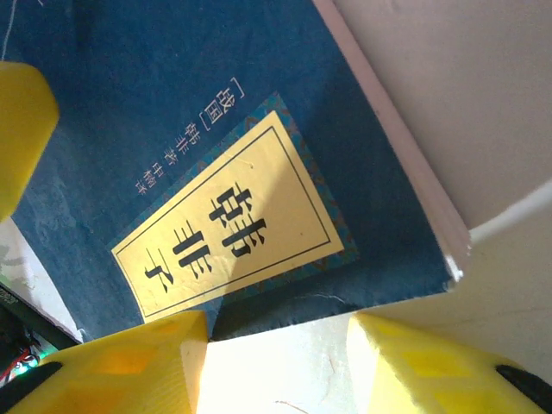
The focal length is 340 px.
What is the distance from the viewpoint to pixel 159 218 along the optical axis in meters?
0.106

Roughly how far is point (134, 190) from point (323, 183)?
6.6cm

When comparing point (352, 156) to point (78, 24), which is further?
point (78, 24)

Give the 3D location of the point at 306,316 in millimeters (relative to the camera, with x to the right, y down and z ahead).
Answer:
(8, 28, 86)

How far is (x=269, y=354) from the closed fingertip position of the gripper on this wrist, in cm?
3.0

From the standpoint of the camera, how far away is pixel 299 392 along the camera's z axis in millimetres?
117

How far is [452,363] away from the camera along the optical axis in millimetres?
69

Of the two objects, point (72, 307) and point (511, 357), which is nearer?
point (511, 357)

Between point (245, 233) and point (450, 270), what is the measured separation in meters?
0.047

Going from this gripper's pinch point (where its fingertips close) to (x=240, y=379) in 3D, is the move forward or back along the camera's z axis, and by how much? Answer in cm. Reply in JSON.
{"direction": "forward", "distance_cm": 4.1}

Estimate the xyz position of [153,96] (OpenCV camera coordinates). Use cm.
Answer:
(-3.2, -2.9, 8.8)

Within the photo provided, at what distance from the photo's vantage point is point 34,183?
0.144 metres

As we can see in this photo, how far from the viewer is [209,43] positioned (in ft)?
0.239

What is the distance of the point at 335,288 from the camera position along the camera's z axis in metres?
0.078

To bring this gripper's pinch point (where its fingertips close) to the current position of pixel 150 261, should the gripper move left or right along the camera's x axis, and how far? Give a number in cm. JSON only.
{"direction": "left", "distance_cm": 4.4}

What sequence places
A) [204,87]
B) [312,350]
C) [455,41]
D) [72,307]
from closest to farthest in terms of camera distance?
[455,41] → [204,87] → [312,350] → [72,307]

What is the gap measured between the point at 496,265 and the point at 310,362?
65 mm

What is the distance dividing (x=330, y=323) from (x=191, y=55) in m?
0.079

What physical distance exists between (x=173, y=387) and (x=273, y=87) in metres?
0.064

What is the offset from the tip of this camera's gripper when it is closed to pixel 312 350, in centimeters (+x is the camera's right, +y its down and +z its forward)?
(1.1, 1.1, 1.2)

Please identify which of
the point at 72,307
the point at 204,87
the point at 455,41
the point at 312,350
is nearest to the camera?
the point at 455,41

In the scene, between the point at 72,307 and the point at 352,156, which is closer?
the point at 352,156

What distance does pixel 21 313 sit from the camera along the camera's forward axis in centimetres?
26.2

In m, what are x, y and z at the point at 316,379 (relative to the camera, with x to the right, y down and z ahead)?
(0.014, 0.056, 0.110)

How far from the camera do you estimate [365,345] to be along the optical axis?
0.080m

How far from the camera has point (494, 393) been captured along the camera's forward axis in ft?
0.187

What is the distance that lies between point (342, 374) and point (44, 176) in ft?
0.447
